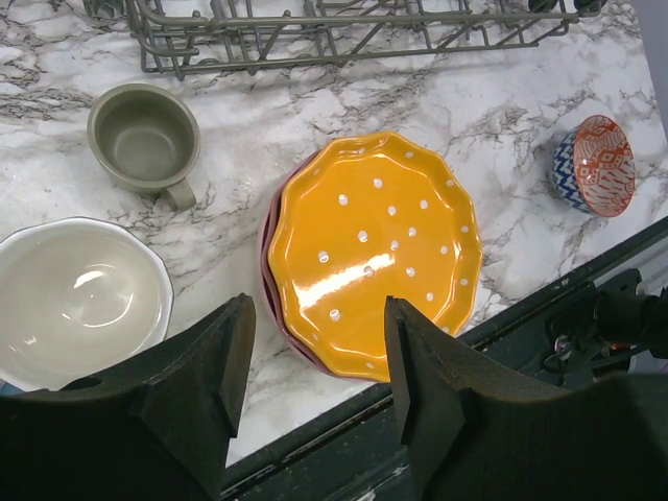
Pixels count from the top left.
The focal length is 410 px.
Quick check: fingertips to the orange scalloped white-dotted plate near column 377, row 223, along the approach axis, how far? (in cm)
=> 15.4 cm from the fingertips.
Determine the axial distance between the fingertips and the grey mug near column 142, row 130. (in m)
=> Looks like 0.180 m.
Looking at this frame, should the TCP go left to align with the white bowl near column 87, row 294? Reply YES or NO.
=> YES
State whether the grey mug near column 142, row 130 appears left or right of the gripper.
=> My answer: left.
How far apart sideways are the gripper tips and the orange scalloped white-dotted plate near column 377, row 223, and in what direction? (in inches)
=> Around 1.5 in to the right.
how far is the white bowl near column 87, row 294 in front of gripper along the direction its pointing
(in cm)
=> Approximately 8.1 cm.
